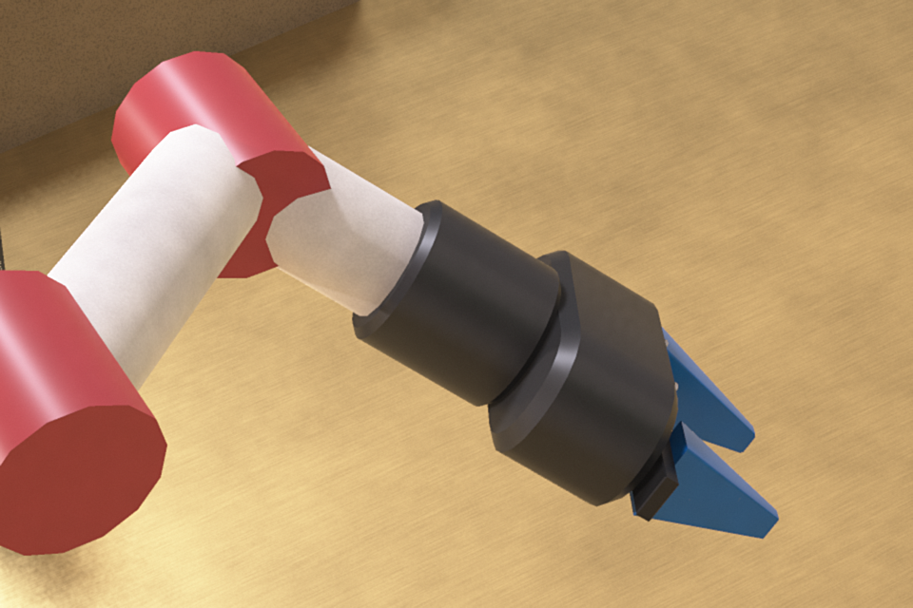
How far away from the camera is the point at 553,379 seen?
85.9cm

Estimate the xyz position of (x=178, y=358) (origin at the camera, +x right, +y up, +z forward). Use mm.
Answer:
(-122, -24, 1115)

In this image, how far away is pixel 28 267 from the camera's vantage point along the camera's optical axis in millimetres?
1153

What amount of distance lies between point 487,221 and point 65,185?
20.0cm

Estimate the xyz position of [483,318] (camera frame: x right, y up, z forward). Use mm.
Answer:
(9, -5, 872)

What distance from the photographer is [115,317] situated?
0.72m

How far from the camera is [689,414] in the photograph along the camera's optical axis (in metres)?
0.95

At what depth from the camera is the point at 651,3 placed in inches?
51.63

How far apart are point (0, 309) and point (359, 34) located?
24.04 inches

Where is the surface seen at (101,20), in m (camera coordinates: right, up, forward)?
(-0.168, 0.134, 1.198)

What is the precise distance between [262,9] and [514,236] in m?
0.19

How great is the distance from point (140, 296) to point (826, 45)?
2.075 ft

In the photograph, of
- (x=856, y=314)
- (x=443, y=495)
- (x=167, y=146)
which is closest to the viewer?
(x=167, y=146)

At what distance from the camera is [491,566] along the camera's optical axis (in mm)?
1038

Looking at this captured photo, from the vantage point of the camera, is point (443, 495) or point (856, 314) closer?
point (443, 495)

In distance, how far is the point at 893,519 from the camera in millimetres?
1064

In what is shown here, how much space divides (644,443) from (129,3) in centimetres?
44.5

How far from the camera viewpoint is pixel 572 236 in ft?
3.88

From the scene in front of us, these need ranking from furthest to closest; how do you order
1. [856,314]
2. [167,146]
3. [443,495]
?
[856,314] → [443,495] → [167,146]

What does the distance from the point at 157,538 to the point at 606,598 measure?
186 mm

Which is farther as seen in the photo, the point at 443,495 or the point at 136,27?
the point at 136,27

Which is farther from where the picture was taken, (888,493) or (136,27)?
(136,27)

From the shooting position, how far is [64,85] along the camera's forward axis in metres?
1.21
